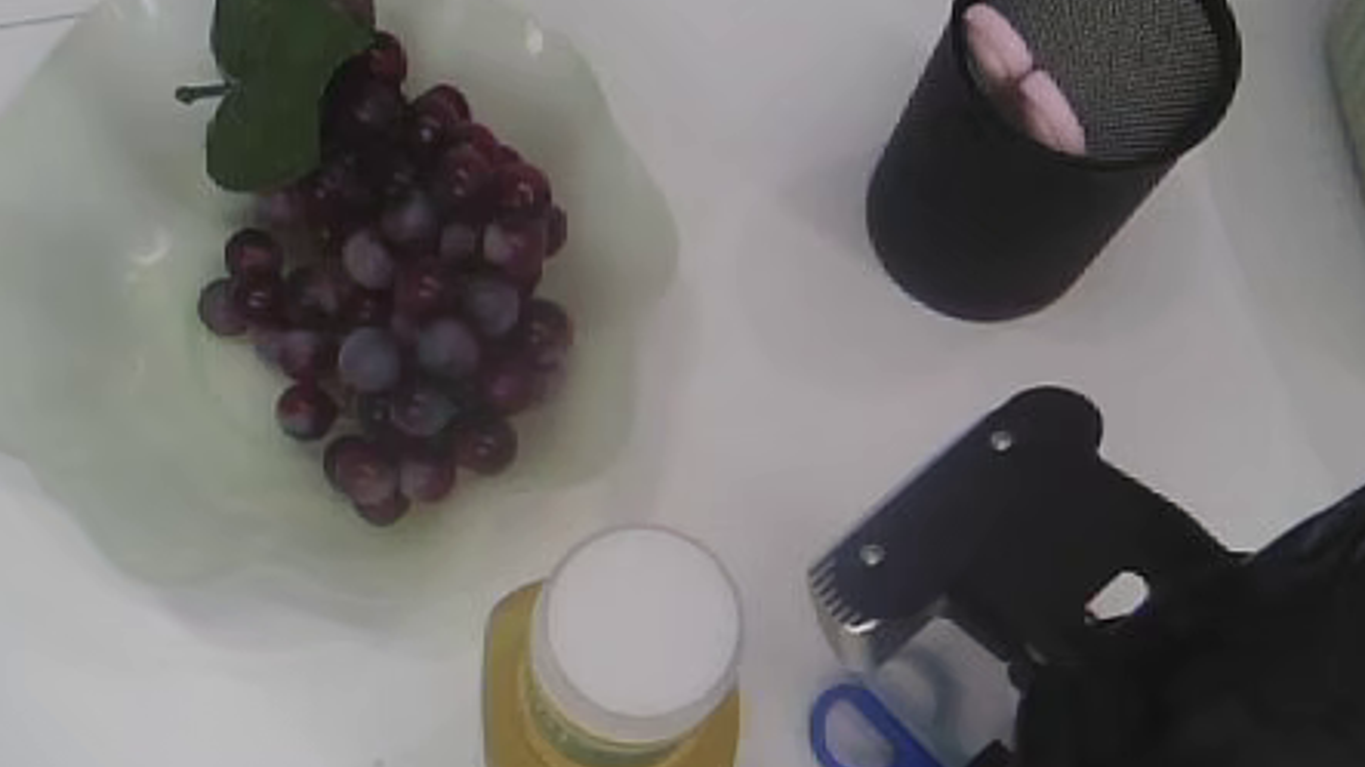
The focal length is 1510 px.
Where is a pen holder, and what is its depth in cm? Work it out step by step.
Pixel: (987, 217)
Opposite edges: (947, 32), (1137, 204)
Span in pixels = sqrt((1137 - 947)^2 + (204 - 32)^2) = 256 px
Physical span ≈ 7.6 cm
Distance = focal length * physical span / span in pixels = 1510 * 7.6 / 256 = 44.8 cm
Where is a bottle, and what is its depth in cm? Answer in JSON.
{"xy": [611, 657], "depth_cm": 27.9}
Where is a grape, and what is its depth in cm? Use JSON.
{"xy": [371, 361], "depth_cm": 43.5}
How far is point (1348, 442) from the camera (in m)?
0.514
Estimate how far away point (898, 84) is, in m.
0.545
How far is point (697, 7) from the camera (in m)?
0.552
